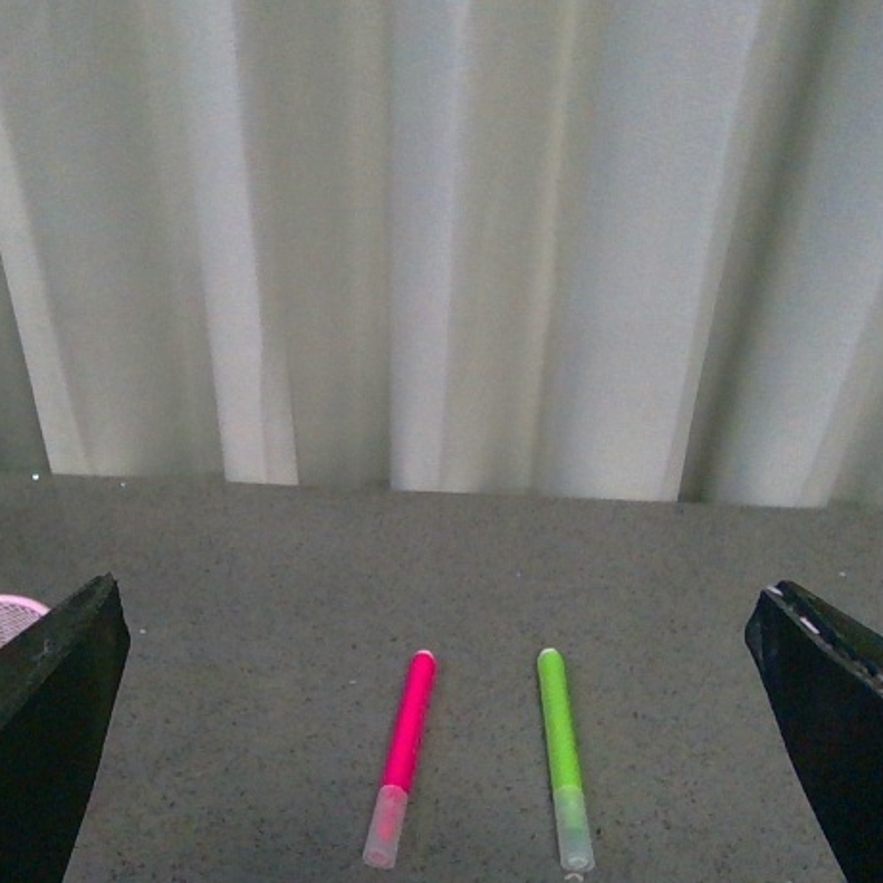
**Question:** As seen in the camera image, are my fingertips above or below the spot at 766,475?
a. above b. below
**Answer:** b. below

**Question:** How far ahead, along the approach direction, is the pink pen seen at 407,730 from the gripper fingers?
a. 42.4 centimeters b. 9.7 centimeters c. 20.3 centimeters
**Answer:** c. 20.3 centimeters

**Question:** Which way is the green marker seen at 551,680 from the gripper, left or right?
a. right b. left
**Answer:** a. right

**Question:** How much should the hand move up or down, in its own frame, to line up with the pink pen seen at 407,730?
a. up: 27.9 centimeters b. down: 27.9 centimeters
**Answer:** b. down: 27.9 centimeters

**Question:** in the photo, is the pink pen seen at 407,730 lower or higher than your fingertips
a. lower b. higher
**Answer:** a. lower

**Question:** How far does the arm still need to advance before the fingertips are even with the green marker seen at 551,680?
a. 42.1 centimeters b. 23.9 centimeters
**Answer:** b. 23.9 centimeters

